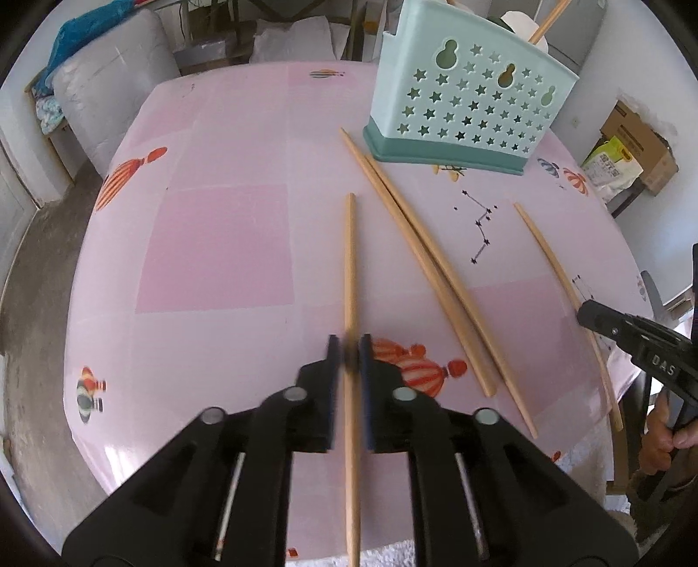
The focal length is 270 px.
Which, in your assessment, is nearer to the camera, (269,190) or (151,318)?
(151,318)

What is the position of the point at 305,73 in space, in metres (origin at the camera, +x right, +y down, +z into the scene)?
(-0.065, -0.293, 0.300)

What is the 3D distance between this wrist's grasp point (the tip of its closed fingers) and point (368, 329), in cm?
1.5

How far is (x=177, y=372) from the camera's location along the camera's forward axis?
0.11 meters

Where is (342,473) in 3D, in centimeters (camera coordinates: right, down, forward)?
(-0.4, 9.2, 10.1)

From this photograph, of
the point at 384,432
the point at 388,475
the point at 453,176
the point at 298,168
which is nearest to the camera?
the point at 384,432

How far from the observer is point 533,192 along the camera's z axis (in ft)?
0.78

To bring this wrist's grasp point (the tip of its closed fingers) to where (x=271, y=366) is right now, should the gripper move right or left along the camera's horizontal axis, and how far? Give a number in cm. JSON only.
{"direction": "left", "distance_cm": 3.9}

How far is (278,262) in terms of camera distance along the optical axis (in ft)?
0.49

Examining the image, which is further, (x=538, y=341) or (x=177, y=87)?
(x=177, y=87)

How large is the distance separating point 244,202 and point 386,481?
0.617 ft

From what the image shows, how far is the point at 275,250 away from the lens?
0.15 metres

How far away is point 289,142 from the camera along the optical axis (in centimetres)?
20.8

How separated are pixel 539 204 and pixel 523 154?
0.186ft

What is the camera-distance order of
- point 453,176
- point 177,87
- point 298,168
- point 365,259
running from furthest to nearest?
point 177,87, point 453,176, point 298,168, point 365,259

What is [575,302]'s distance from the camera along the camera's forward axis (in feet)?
0.56

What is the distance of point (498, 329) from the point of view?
0.15 m

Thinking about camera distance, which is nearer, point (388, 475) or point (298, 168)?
point (388, 475)

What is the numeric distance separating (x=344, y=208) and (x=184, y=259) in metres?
0.11

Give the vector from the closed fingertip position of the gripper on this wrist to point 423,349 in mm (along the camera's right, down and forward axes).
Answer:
(40, 4, 7)

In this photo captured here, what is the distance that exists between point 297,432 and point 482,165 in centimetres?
27.1

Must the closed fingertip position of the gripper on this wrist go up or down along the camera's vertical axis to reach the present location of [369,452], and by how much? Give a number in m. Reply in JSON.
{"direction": "down", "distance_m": 0.049}

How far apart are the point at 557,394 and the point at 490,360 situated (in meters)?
0.07

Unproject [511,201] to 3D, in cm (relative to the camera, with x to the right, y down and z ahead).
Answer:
(15.6, -7.4, 21.8)

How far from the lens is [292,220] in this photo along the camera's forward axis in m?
0.17

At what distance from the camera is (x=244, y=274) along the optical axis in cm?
14.4

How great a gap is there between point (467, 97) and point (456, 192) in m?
0.08
